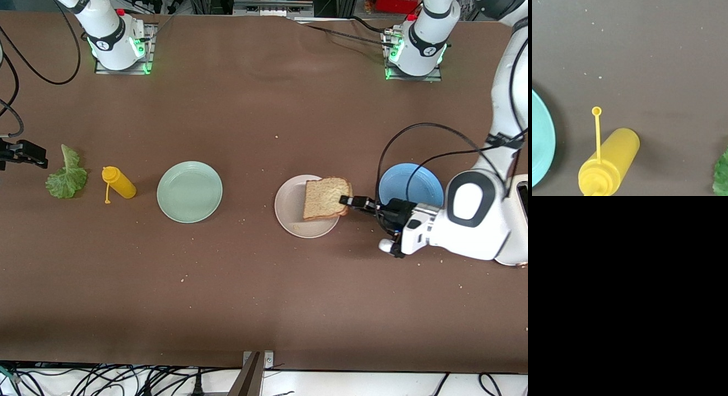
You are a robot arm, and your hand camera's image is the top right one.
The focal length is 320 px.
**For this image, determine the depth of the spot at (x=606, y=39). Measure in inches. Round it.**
Around 19 inches.

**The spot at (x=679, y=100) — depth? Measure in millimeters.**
Around 469 millimeters.

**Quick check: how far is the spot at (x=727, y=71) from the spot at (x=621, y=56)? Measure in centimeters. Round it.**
Around 16 centimeters.

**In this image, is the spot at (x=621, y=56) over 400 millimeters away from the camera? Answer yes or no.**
Yes.

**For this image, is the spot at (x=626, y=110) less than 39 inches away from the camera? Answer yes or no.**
Yes.

